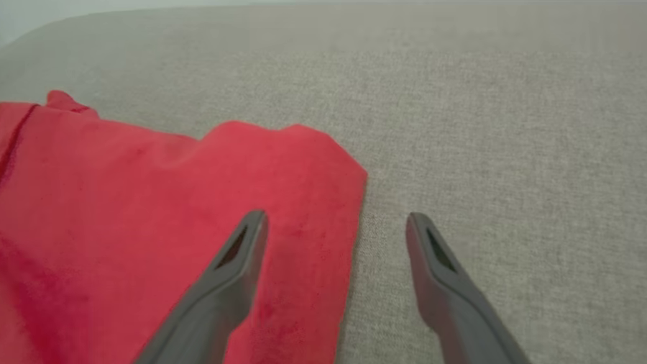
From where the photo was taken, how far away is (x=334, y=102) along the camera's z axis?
0.712ft

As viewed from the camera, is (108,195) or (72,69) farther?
(72,69)

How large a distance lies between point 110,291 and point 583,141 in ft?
0.726

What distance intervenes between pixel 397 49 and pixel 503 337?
0.220 metres

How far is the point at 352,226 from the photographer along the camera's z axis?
0.149 metres

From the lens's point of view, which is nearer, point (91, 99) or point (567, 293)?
point (567, 293)

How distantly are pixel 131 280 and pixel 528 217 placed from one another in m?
0.163

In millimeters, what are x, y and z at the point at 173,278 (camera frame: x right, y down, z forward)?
(-55, 35, 133)

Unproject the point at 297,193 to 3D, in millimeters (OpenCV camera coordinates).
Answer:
(-10, 4, 134)

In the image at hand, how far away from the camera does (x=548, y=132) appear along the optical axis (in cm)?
17.4

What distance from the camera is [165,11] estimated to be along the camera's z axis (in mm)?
401

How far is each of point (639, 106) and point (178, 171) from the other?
233 millimetres

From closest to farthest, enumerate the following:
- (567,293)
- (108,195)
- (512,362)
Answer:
(512,362) < (567,293) < (108,195)

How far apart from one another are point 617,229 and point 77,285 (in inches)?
8.65

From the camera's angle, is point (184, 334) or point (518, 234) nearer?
point (184, 334)

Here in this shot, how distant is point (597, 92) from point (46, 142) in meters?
0.290

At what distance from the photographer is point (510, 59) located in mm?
219

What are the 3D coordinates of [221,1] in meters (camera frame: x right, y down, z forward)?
(-0.199, -0.348, 0.676)

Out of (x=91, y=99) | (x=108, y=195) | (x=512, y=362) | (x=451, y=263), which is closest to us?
(x=512, y=362)

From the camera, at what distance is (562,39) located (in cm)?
22.6

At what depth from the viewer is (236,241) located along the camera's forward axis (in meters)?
0.094

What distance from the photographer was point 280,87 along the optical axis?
238mm

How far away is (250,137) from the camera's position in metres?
0.150
